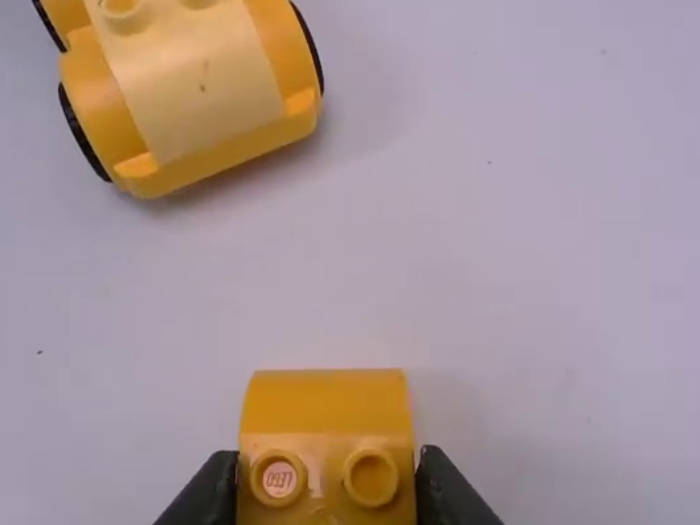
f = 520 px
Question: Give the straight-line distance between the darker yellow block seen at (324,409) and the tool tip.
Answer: 1.6 cm

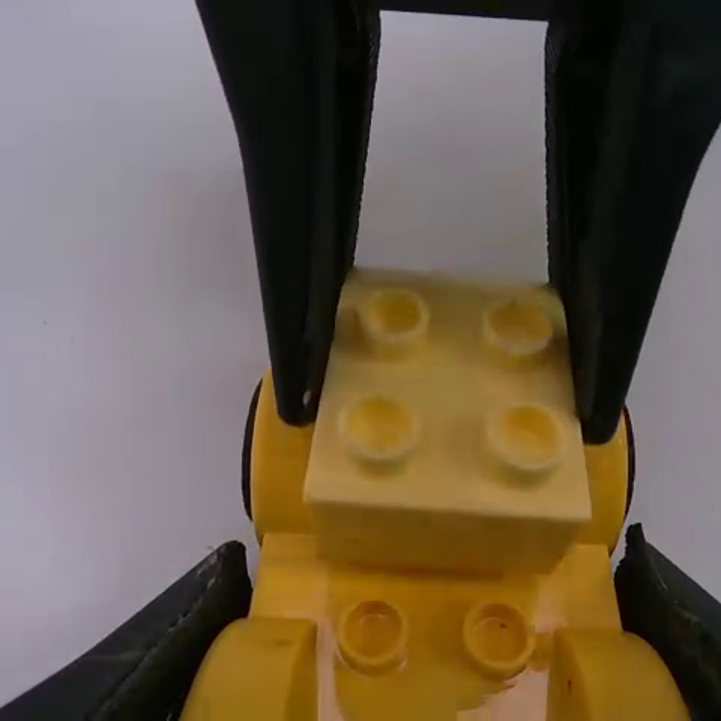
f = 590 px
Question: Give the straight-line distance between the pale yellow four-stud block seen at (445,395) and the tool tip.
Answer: 3.6 cm

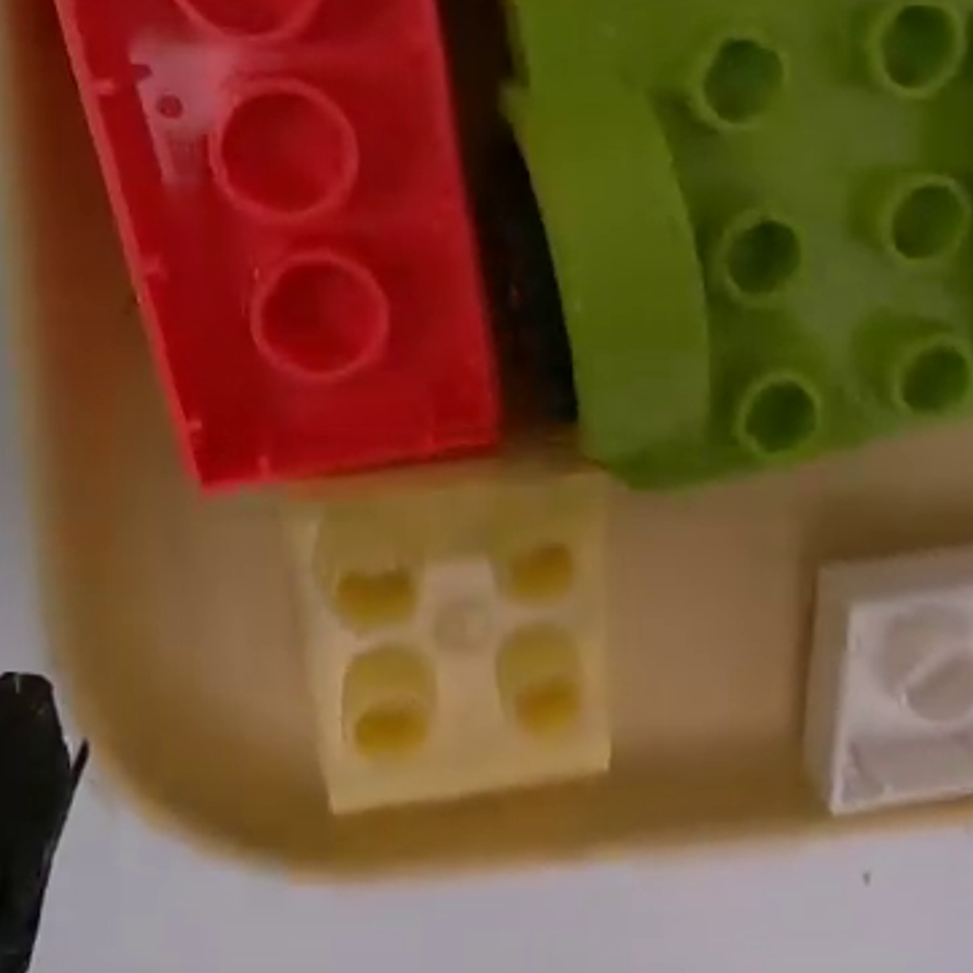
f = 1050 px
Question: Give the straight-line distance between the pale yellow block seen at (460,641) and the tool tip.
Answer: 2.1 cm

